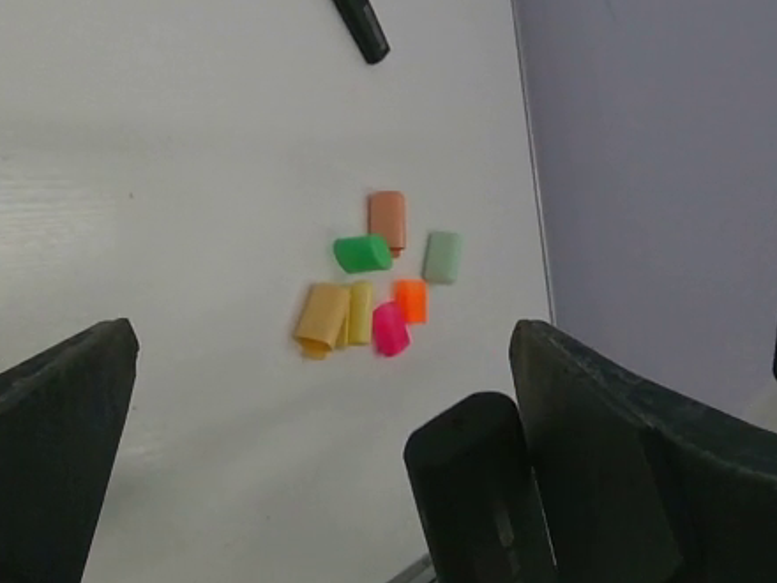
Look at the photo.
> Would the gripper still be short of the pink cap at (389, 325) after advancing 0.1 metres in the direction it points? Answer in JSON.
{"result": true}
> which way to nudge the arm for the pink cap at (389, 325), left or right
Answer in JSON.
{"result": "right"}
